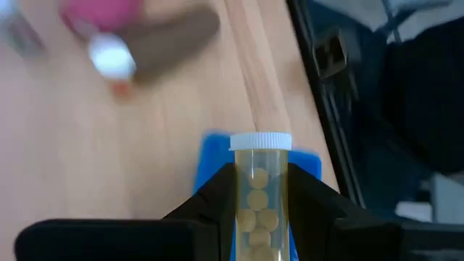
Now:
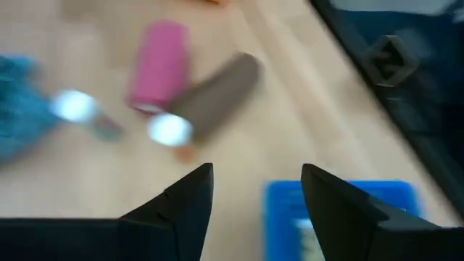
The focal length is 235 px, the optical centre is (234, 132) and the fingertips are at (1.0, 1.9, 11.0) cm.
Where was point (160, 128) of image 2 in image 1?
[100, 55]
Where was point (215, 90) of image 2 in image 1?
[168, 34]
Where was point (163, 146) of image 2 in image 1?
[100, 77]
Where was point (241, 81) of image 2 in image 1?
[197, 33]
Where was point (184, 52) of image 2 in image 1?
out of view
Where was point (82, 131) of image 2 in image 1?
out of view
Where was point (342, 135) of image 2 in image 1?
[277, 109]
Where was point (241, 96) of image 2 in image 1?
[194, 48]
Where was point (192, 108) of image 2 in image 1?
[139, 46]
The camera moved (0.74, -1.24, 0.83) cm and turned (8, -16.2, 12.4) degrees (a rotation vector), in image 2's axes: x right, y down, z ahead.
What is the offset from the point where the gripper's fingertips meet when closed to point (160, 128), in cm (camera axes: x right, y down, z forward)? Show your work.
Same point in image 1: (100, 55)
Lens distortion: small, but the shift is too small to rely on once the turn is undone
Depth: about 19.7 cm
Right of the camera = (x - centre x) * depth / focal length = (160 - 234) * 19.7 / 235 = -6.2 cm
Down from the camera = (y - centre y) * depth / focal length = (128 - 132) * 19.7 / 235 = -0.3 cm
From the fingertips = (right, down, depth) - fingertips = (-6.2, -0.3, 19.7) - (1.0, 1.9, 11.0) = (-7.2, -2.2, 8.7) cm
Between the fingers? no
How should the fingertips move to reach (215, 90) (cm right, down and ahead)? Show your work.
Same point in image 1: (168, 34)
Lens distortion: small
With the camera's turn undone = (168, 34) rotated by (-8, 16.2, -12.4) degrees = (223, 82)
Parallax in x = 223 - 215 = 8 px, too small to triangulate
Depth: about 24.9 cm
Right of the camera = (x - centre x) * depth / focal length = (215 - 234) * 24.9 / 235 = -2.0 cm
Down from the camera = (y - centre y) * depth / focal length = (90 - 132) * 24.9 / 235 = -4.5 cm
From the fingertips = (right, down, depth) - fingertips = (-2.0, -4.5, 24.9) - (1.0, 1.9, 11.0) = (-3.0, -6.4, 13.9) cm
Between the fingers? no
